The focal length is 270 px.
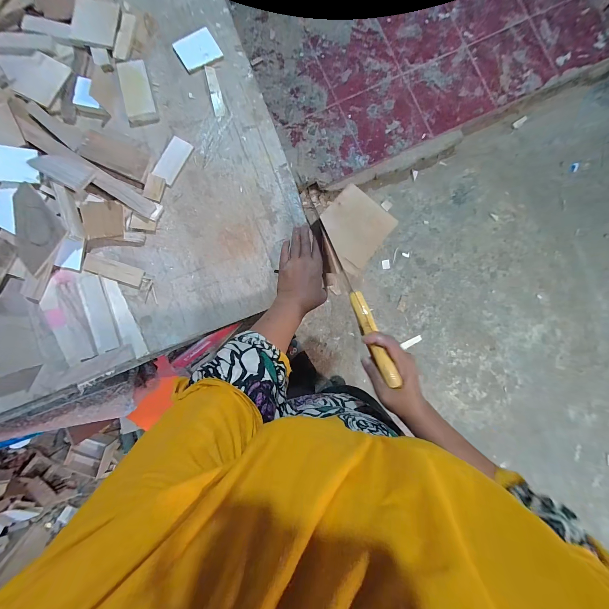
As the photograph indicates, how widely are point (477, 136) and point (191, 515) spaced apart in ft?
5.263

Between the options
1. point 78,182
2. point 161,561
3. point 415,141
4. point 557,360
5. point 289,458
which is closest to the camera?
point 161,561

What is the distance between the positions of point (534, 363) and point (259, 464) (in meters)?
1.461

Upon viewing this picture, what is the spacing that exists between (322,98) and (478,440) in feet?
5.304

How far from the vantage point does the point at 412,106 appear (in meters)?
1.108

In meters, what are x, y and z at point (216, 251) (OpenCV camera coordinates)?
(-0.165, -0.100, 0.511)

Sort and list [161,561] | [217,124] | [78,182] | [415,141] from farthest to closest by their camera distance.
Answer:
[415,141]
[217,124]
[78,182]
[161,561]

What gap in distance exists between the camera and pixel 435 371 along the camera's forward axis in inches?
47.49

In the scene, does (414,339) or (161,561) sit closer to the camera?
(161,561)

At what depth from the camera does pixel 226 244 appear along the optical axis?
0.511 m

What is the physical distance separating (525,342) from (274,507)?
143.9 centimetres

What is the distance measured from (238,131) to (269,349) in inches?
16.66

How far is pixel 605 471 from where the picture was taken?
3.940 feet

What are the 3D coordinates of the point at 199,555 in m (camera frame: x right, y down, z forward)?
(-0.056, 0.134, 0.145)

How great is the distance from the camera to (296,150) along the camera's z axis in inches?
43.10

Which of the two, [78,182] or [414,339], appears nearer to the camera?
[78,182]

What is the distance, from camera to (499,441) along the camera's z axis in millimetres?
1217

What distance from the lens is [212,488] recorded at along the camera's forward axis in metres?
0.178

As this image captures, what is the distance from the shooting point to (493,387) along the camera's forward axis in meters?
1.213

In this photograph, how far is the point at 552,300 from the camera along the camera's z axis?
1203 mm

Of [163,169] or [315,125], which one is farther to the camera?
[315,125]

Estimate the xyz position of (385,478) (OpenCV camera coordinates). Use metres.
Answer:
(0.072, 0.155, 0.242)

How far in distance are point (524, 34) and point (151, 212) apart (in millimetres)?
1645
